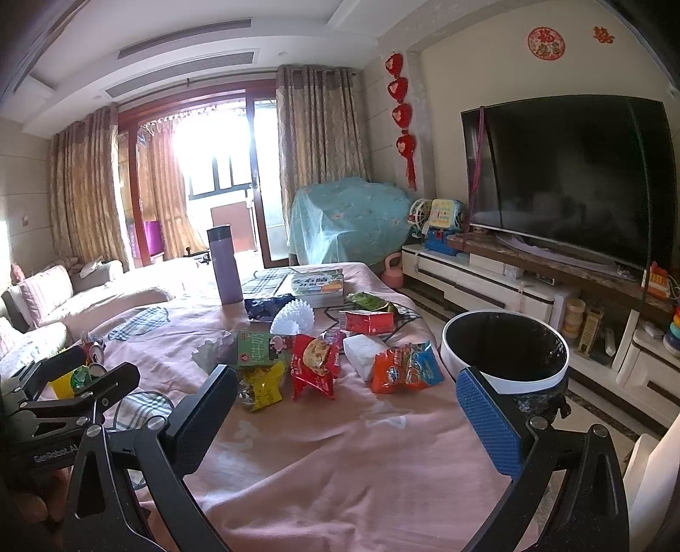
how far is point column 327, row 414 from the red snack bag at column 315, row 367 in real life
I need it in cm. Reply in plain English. The 3D distance between the red snack bag at column 315, row 367 and point column 327, row 414 comes to 6.0 cm.
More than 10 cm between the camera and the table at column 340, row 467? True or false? True.
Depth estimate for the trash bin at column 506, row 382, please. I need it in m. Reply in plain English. The distance from the camera to the trash bin at column 506, row 382 is 0.238 m.
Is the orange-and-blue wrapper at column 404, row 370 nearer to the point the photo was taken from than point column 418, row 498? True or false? False.
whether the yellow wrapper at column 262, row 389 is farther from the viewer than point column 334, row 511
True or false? True.
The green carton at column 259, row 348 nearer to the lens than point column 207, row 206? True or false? True.
